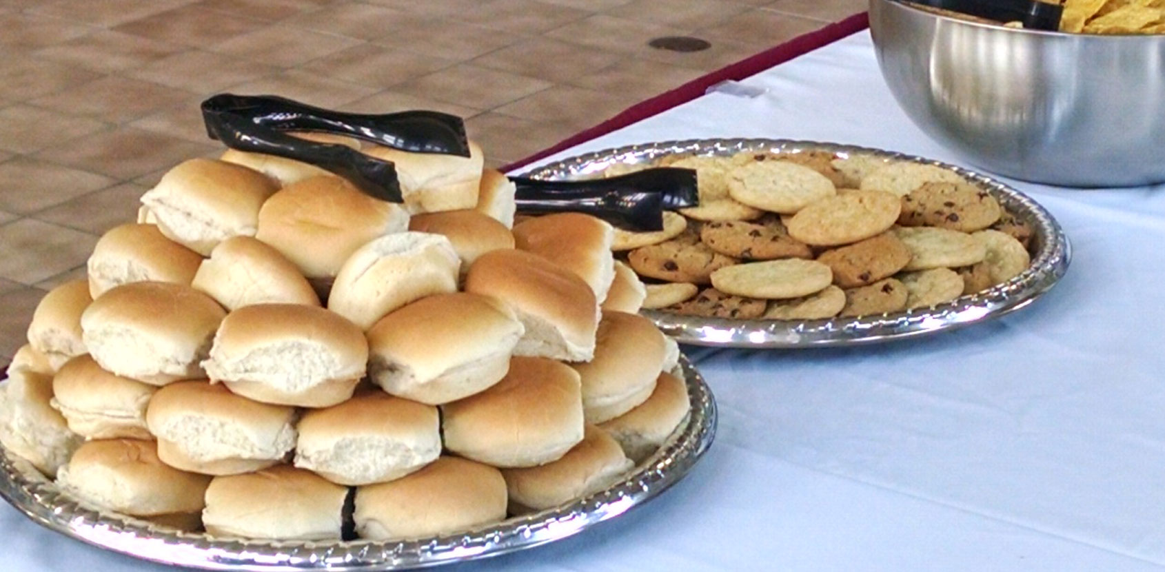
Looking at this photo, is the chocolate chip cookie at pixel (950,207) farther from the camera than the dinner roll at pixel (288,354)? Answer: Yep.
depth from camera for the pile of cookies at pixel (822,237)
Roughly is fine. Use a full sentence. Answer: The estimated depth of the pile of cookies at pixel (822,237) from the camera is 6 feet.
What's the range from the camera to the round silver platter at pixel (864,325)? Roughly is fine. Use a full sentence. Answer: The camera sees the round silver platter at pixel (864,325) at a depth of 5 feet.
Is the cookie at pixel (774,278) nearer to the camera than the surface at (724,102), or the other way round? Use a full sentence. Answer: Checking the surface at (724,102) against the cookie at pixel (774,278), the one with less depth is the cookie at pixel (774,278).
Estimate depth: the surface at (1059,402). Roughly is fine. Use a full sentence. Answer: By my estimate, the surface at (1059,402) is 5 feet from the camera.
